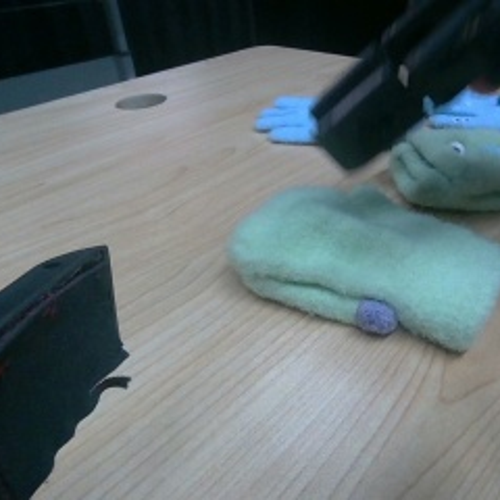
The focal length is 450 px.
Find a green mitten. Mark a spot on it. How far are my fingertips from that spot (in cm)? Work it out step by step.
Where the fingertips would meet: pixel (332, 280), depth: about 11.4 cm
Green mitten: pixel (353, 259), depth: about 18.3 cm
Forward = object depth - fingertip depth = 18.3 - 11.4 = 6.9 cm
Right of the fingertips: about 1.4 cm
Down from the fingertips: about -0.4 cm
Distance = sqrt(forward^2 + right^2 + down^2) = sqrt(6.9^2 + 1.4^2 + (-0.4)^2) = 7.1 cm
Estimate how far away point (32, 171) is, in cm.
32.0
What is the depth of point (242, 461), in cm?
13.7
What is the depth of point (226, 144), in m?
0.343
